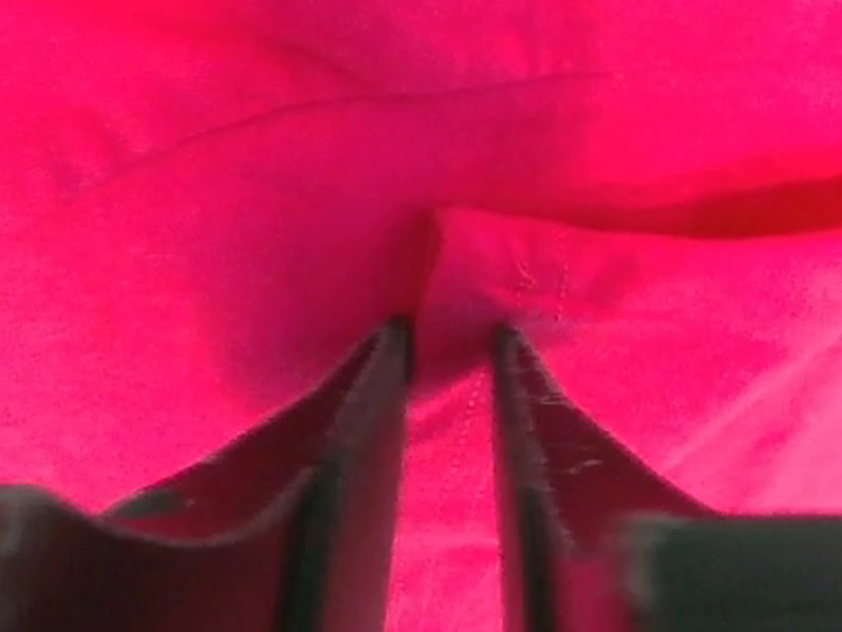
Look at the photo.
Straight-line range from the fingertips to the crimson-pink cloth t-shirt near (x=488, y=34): 5cm.
